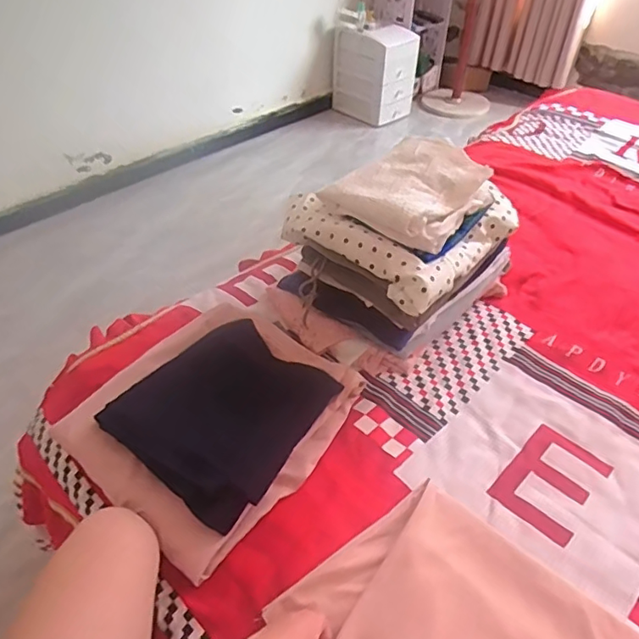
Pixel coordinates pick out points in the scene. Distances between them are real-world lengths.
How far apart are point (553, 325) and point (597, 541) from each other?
39.4 cm

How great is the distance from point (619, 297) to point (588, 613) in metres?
0.607

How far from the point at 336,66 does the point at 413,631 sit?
104.30 inches

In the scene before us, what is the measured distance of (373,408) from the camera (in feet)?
2.586

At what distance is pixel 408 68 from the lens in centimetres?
254.3

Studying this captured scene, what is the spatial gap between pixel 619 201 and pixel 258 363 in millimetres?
970

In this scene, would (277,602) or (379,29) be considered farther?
(379,29)

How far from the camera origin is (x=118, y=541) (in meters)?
0.548

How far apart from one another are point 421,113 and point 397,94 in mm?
208

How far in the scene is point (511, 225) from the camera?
0.881 metres

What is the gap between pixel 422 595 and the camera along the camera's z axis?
1.924ft

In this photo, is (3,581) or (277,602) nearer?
(277,602)

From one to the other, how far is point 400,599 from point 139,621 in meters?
0.275

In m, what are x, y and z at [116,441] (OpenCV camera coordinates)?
(-0.266, 0.160, 0.692)

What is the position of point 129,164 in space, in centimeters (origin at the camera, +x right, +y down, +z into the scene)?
(-85.9, -69.9, 238.7)

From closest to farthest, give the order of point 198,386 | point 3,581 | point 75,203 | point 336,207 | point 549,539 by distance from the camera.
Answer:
point 549,539
point 198,386
point 336,207
point 3,581
point 75,203

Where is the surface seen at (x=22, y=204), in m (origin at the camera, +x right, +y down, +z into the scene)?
(-1.271, -0.491, 2.261)

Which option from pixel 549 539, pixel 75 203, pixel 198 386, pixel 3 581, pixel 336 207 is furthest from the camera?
pixel 75 203

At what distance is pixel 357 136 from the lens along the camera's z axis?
2.532 m

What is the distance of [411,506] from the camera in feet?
2.170

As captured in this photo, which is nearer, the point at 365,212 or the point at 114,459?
the point at 114,459

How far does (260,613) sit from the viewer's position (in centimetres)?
58.7

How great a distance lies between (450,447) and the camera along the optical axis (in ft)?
2.450
